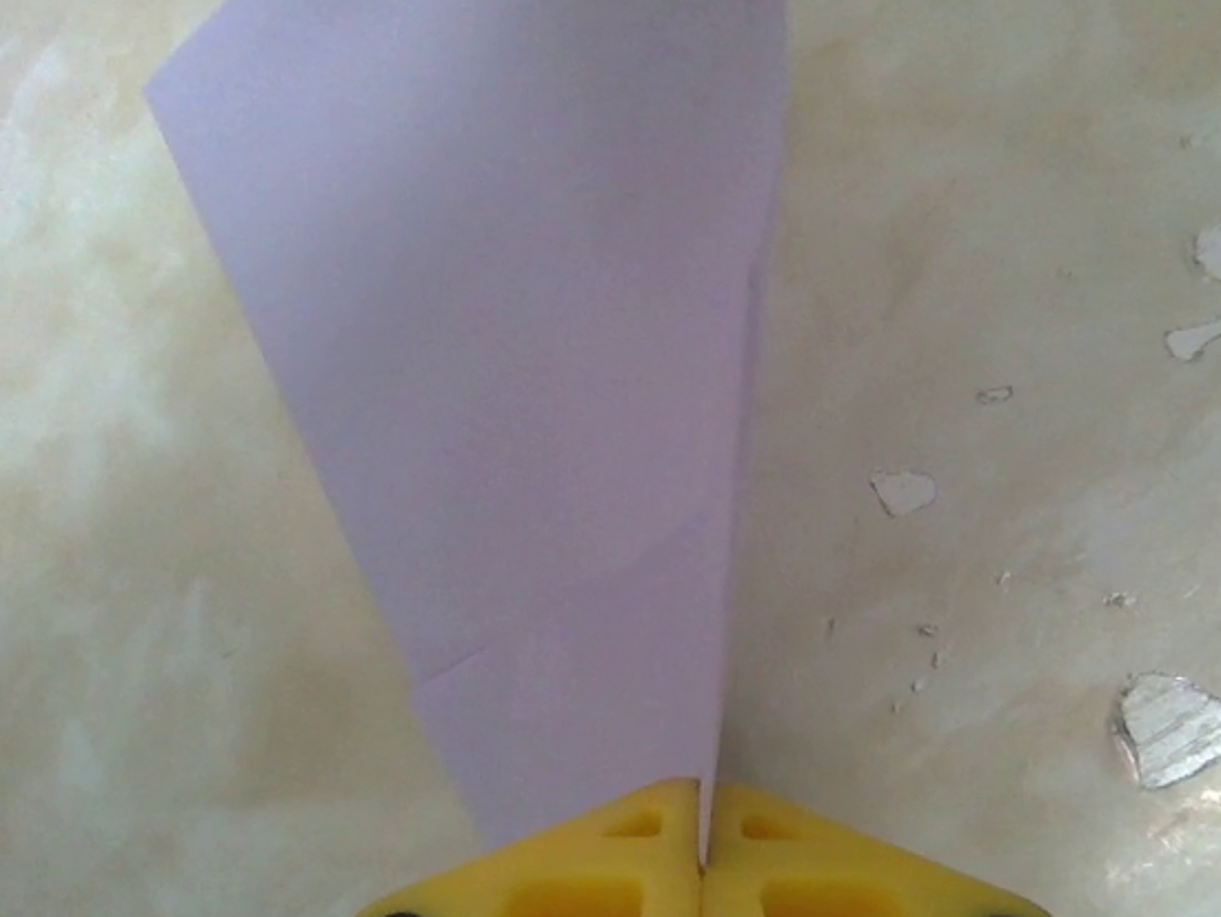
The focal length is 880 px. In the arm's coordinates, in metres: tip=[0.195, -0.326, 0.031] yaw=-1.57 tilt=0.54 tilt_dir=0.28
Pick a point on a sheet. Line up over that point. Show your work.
Sheet: at (513, 349)
Going straight down, the gripper lands at: (726, 784)
Error right in the picture ~ -0.029 m
Error up in the picture ~ 0.057 m
Picture right, in the arm's axes = (cos(yaw), sin(yaw)) = (cos(-1.57), sin(-1.57)) = (0.001, -1.000)
Picture up, in the arm's axes = (-sin(yaw), cos(yaw)) = (1.000, 0.001)
Move = error right * picture right + error up * picture up = -0.029 * (0.001, -1.000) + 0.057 * (1.000, 0.001) = (0.057, 0.029) m
Goal = tip + move = (0.195, -0.326) + (0.057, 0.029) = (0.252, -0.297) m
Length of the move = sqrt(0.057**2 + 0.029**2) = 0.064 m
Lined up already (within 0.02 m)? 0.064 >= 0.02, so no
